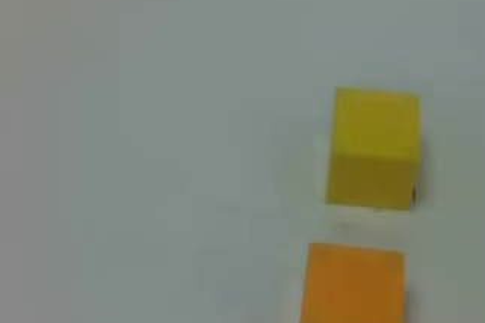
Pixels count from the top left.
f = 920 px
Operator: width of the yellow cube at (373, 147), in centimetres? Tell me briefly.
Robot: Width-wise, the yellow cube at (373, 147) comes in at 3.9cm.
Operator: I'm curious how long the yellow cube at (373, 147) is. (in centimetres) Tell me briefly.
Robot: At its longest, the yellow cube at (373, 147) measures roughly 5.5cm.
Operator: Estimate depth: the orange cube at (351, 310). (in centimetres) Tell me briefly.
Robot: In this image, the depth of the orange cube at (351, 310) is roughly 35.2cm.
